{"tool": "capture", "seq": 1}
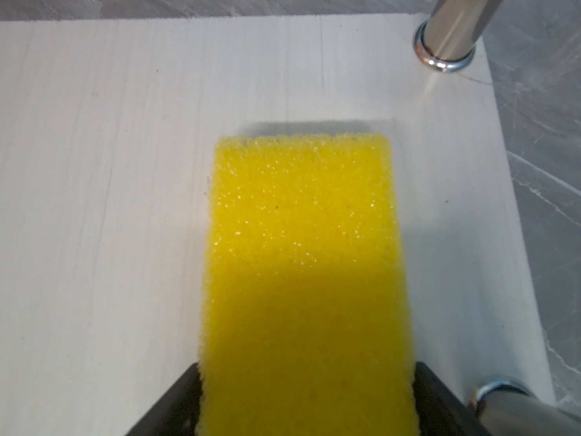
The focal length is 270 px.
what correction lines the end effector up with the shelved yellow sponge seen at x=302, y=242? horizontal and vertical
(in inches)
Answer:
0.1 inches to the left, 1.7 inches up
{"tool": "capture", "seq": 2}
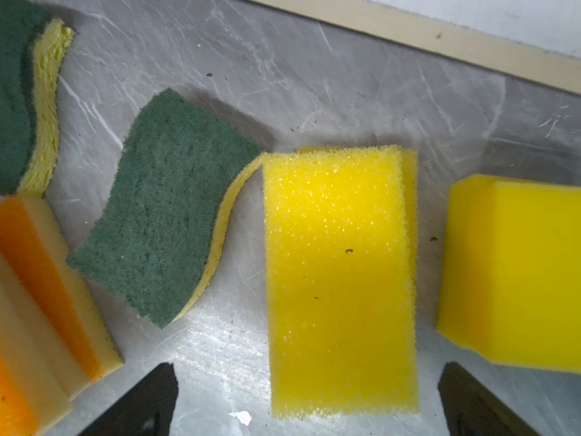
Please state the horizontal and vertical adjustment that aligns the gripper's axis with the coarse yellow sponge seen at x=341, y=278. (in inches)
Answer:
0.6 inches to the right, 0.5 inches up
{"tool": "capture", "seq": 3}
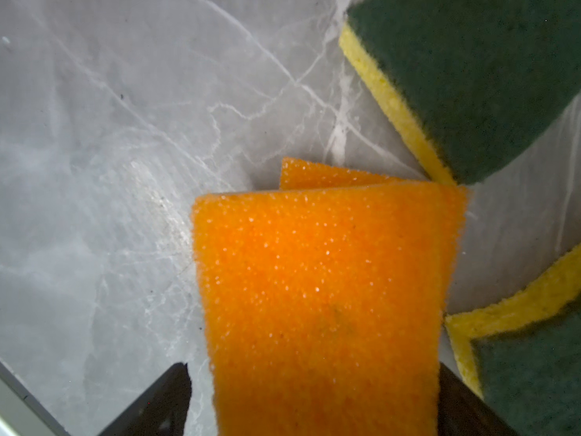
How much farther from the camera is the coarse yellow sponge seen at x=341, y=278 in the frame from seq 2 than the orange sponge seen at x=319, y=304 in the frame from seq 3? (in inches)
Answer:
2.0 inches
